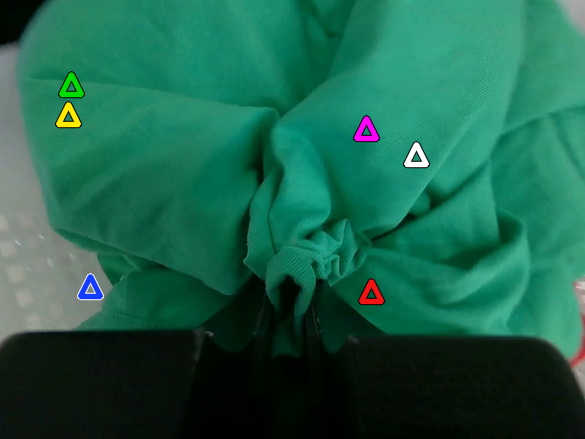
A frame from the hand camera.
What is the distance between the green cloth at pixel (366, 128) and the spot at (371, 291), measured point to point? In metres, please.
0.066 m
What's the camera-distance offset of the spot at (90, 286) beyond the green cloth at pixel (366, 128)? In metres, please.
0.087 m
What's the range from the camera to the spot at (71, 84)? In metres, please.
0.137 m
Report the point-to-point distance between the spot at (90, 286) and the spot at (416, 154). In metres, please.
0.202 m
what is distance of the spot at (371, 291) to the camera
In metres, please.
0.151 m
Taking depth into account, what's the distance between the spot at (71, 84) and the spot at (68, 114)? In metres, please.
0.013 m
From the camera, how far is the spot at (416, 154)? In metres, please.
0.138 m
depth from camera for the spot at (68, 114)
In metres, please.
0.134 m
